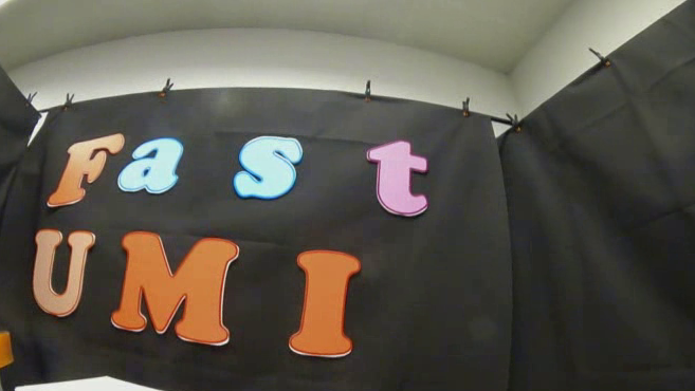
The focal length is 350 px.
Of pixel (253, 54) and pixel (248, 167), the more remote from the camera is pixel (253, 54).
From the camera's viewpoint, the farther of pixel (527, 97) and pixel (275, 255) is pixel (527, 97).
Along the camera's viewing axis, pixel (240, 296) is 76.8 centimeters out.
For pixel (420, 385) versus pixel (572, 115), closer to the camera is pixel (420, 385).
